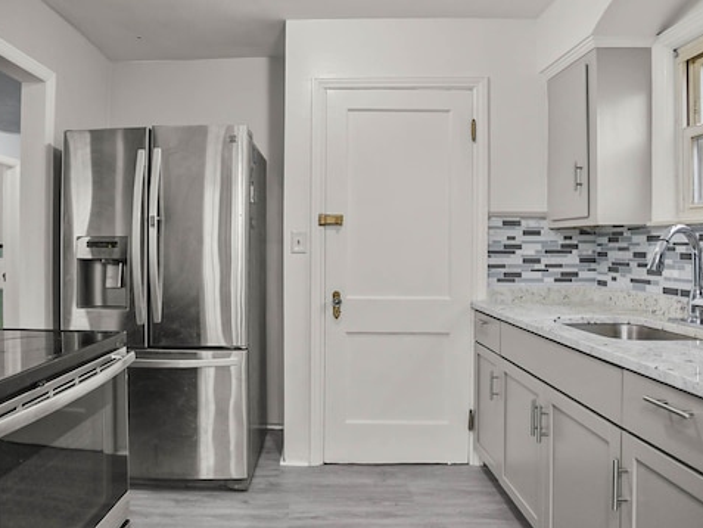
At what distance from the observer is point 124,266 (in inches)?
99.8

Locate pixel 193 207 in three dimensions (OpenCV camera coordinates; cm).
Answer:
(-74, -27, 249)

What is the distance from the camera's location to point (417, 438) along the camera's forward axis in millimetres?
2843

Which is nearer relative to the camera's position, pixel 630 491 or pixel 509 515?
pixel 630 491

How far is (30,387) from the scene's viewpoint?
113 centimetres

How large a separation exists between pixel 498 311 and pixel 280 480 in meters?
1.34

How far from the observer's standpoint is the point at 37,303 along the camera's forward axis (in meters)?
2.63

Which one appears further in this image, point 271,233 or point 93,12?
point 271,233

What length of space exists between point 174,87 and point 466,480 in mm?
2848

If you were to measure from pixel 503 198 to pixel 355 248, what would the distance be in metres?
0.82

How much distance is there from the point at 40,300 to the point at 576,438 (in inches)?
97.0

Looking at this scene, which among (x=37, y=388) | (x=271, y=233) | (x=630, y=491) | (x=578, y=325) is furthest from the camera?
(x=271, y=233)

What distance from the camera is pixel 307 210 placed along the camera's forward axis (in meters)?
2.81

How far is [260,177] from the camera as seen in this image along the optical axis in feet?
9.55

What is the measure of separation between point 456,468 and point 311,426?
77 centimetres

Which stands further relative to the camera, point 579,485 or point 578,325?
point 578,325

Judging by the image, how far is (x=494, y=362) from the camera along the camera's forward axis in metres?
2.50

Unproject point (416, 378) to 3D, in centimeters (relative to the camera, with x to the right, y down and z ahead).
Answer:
(34, 60, 285)

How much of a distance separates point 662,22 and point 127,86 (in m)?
2.97

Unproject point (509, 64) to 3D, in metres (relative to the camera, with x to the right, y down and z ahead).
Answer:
(0.83, -1.05, 2.81)

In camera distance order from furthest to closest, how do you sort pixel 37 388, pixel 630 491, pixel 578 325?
pixel 578 325 > pixel 630 491 > pixel 37 388

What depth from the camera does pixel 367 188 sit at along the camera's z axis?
280 centimetres

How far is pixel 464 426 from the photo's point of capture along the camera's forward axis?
2.85m
